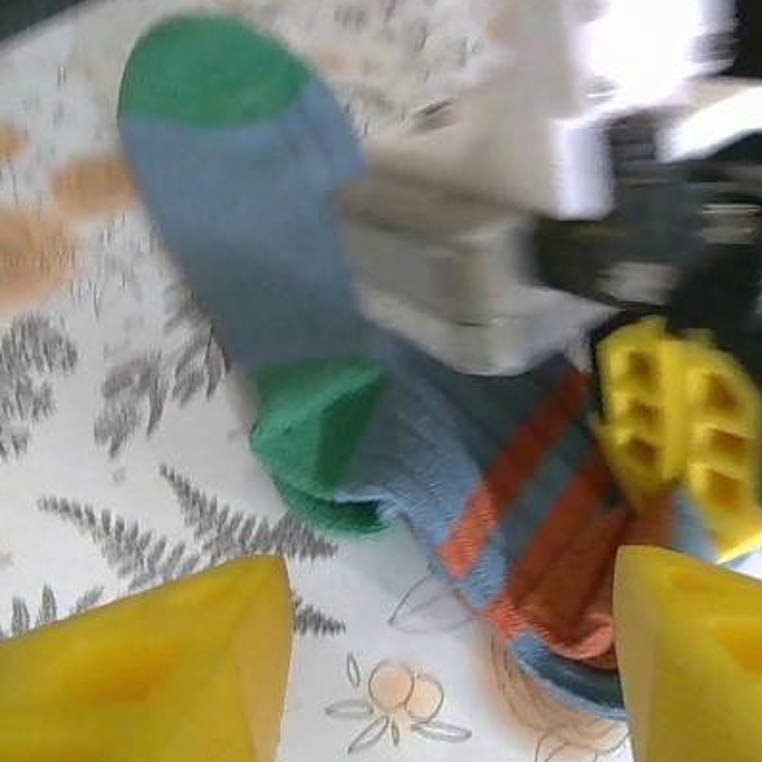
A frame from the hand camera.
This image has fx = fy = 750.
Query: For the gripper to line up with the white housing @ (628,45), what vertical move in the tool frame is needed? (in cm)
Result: 6.2 centimetres up
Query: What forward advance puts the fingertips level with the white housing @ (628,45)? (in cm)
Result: 2.1 centimetres
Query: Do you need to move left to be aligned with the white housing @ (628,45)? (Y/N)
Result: N
